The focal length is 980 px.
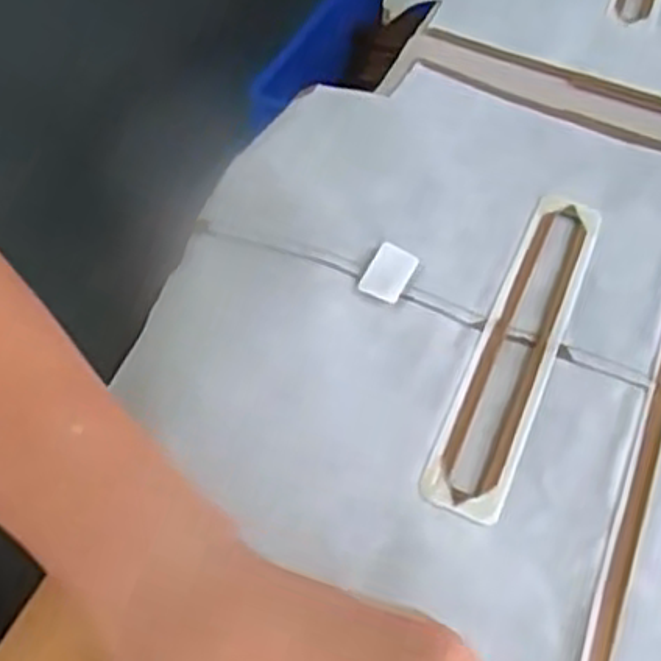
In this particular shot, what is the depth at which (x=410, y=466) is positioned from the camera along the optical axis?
0.40m

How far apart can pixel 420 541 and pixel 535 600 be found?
45mm

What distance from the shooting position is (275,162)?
516 mm

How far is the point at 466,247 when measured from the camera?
47.8 centimetres

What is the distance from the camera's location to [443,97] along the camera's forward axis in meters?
0.56

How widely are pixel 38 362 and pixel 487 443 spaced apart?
0.612ft

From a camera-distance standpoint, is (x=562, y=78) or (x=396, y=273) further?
(x=562, y=78)

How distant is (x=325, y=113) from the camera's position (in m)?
0.55

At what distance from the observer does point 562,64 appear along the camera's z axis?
1.948 ft

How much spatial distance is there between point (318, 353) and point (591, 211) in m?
0.17

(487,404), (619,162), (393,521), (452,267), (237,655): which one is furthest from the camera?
(619,162)

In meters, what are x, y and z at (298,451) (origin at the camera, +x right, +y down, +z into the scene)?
(-0.013, 0.047, 0.400)

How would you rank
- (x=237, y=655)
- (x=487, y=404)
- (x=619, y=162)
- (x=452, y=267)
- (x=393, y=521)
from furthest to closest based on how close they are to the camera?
(x=619, y=162) > (x=452, y=267) > (x=487, y=404) > (x=393, y=521) > (x=237, y=655)

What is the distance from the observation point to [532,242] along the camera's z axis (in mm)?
494

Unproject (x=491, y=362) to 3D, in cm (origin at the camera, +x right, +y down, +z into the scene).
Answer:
(7.0, 1.3, 43.9)

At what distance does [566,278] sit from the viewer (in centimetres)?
47.7

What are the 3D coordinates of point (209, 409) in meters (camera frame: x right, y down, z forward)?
(-0.050, 0.032, 0.413)

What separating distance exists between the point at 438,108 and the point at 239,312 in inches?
7.32

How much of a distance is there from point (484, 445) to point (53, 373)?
17.9cm

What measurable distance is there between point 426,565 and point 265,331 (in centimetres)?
12.8

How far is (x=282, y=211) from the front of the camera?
0.49 meters

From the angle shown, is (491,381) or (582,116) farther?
(582,116)

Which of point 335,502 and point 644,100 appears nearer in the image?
point 335,502
